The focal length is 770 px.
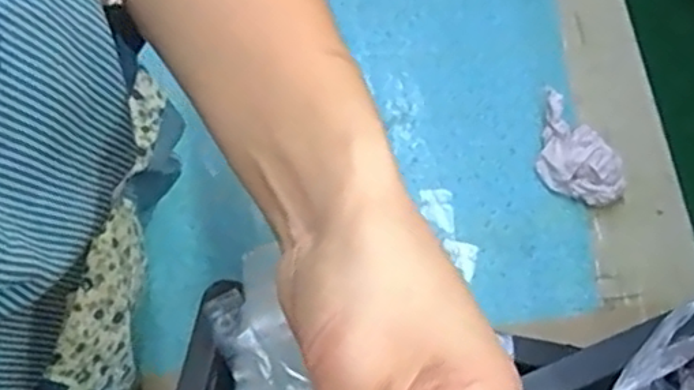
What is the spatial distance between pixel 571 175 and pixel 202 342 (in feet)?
0.996

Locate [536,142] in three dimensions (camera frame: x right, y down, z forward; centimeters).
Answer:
(15.3, -4.2, 61.2)

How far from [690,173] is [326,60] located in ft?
1.447

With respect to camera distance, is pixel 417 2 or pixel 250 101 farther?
pixel 417 2

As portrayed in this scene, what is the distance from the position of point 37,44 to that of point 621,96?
49.0 cm

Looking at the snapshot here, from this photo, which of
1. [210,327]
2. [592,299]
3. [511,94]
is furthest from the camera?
[511,94]

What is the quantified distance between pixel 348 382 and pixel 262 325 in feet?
0.866

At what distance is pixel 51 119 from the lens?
31.0cm

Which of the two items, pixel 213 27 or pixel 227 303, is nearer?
pixel 213 27

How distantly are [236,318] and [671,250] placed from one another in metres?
0.342

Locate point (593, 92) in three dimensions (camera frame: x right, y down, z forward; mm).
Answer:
(208, -87, 638)

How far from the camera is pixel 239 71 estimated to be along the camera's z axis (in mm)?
291

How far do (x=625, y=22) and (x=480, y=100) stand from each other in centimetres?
15.6

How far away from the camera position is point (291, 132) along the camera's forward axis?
0.273m

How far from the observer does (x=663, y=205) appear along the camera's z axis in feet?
1.962

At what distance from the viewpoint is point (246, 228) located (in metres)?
0.615

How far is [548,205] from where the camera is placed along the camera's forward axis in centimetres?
60.0

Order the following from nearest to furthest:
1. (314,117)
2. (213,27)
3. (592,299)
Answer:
(314,117) → (213,27) → (592,299)

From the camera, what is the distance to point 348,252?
0.761ft

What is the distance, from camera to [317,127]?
268 millimetres

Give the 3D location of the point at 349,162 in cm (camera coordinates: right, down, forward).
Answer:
(0.1, -1.0, 25.5)

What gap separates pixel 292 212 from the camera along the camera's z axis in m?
0.267

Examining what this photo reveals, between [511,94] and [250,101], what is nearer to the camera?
[250,101]
